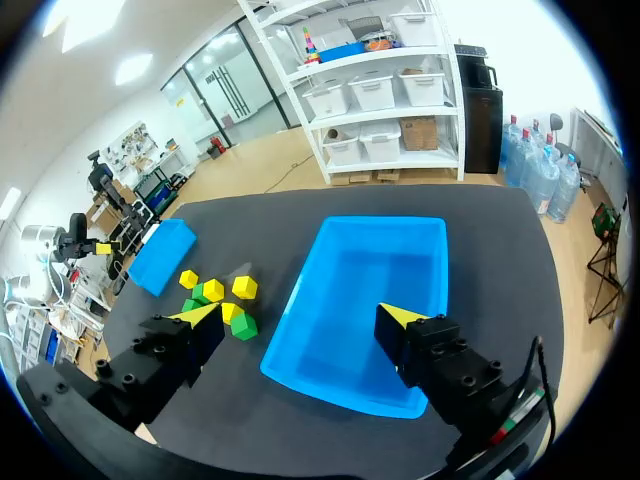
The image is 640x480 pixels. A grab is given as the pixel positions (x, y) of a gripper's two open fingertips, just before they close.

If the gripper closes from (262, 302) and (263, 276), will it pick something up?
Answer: No

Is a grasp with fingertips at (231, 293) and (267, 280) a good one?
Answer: Yes

